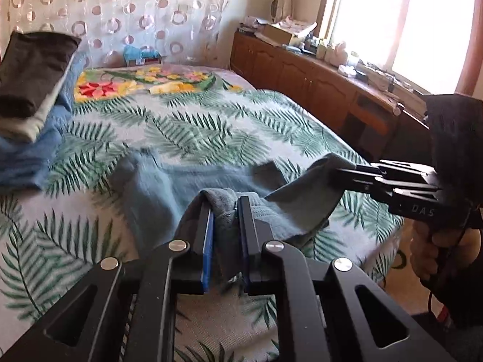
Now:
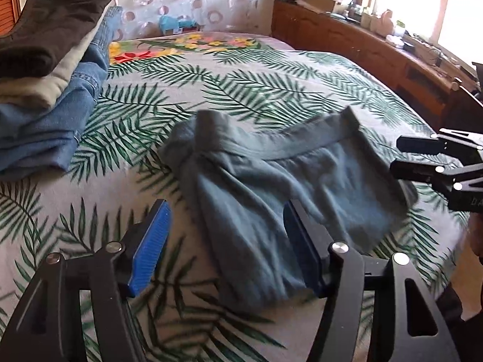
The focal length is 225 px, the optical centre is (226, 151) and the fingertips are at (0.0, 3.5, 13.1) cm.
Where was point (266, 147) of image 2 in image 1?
[187, 177]
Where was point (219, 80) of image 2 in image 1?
[159, 122]
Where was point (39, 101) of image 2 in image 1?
[25, 137]
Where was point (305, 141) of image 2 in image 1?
[220, 173]
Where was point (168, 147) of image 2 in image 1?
[114, 175]
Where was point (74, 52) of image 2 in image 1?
[48, 99]
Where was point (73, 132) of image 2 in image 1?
[46, 160]
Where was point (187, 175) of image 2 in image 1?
[127, 197]
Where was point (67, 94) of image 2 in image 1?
[43, 133]
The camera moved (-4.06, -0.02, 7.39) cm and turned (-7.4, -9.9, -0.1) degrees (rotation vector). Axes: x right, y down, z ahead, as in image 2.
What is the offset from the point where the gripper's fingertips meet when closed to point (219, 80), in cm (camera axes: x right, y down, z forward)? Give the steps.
Match in image 1: (159, 122)
Lens distortion: too large to triangulate
Depth ≈ 31.1 cm
Right of the camera ≈ -1.0 cm
Down from the camera ≈ -10.1 cm
Offset = (right, down, depth) - fingertips = (-1.0, -10.1, 31.1) - (0.0, 3.5, 13.1) = (-1.0, -13.6, 18.0) cm
Would closing now pinch that exact spot? no
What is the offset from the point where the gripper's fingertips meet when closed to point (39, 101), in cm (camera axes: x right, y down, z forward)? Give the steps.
Match in image 1: (25, 137)
Lens distortion: too large to triangulate
Depth ≈ 12.6 cm
Right of the camera ≈ -14.6 cm
Down from the camera ≈ -3.9 cm
Offset = (right, down, depth) - fingertips = (-14.6, -3.9, 12.6) - (0.0, 3.5, 13.1) = (-14.6, -7.4, -0.5) cm
Would closing now pinch that exact spot? no
